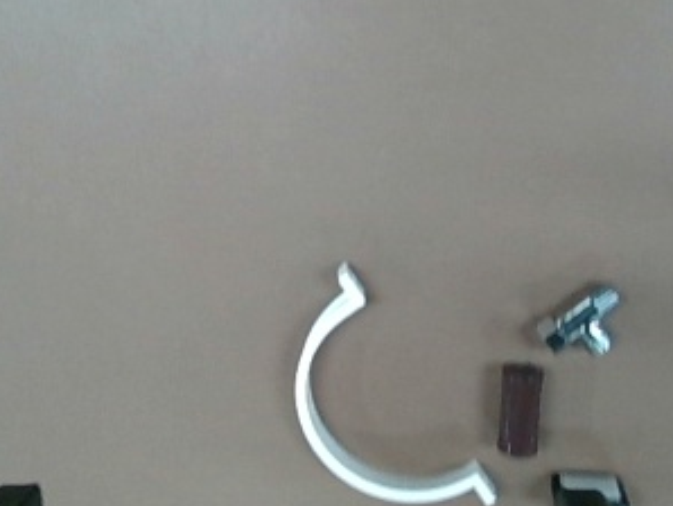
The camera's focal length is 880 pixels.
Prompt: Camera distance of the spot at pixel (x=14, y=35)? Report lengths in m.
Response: Approximately 0.608 m.

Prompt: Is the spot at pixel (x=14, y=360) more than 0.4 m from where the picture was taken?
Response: Yes.

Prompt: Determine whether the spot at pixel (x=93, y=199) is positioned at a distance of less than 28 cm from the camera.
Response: No.

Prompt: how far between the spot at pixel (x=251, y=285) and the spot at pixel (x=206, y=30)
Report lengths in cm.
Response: It's about 18.2 cm.

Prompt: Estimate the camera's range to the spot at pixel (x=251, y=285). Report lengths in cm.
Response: Estimated at 63.4 cm.

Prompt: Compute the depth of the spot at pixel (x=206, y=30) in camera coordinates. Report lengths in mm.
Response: 596 mm.

